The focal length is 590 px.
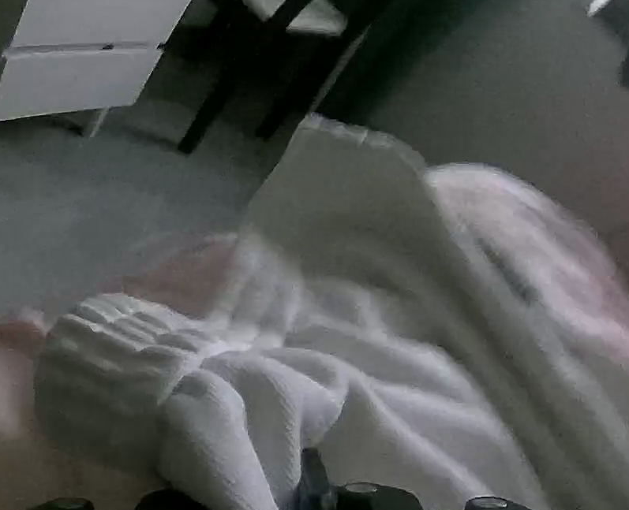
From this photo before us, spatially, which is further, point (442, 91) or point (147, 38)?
point (442, 91)

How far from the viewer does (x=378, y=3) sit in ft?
4.768

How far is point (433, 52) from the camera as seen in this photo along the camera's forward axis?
1803 mm

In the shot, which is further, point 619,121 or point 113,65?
point 619,121

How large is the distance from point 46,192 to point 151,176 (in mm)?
267

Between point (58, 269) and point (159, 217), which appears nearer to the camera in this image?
point (58, 269)

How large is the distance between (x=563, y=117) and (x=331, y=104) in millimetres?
782

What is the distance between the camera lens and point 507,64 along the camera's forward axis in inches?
66.53

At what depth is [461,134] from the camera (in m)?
1.820

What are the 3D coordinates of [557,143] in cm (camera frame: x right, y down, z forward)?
(73.1, -34.8, 164.8)

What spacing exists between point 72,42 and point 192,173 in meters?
0.490

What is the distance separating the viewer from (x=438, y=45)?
1787mm

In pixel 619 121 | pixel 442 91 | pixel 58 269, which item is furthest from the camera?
pixel 442 91

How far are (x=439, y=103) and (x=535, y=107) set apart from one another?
0.317 m

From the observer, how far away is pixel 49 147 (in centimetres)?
116.8

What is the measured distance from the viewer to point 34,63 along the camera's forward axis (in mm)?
926

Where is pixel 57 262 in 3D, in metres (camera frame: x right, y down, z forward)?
(-0.474, 0.007, 1.014)

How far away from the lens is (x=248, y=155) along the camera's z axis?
1.561 meters

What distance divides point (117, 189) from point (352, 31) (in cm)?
77.0

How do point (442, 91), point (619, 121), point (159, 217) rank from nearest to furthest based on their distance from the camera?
point (159, 217)
point (619, 121)
point (442, 91)

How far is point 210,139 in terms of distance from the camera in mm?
1510

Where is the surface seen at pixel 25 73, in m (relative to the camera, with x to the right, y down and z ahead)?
(-0.511, -0.340, 0.934)

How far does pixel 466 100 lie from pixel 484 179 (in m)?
1.219
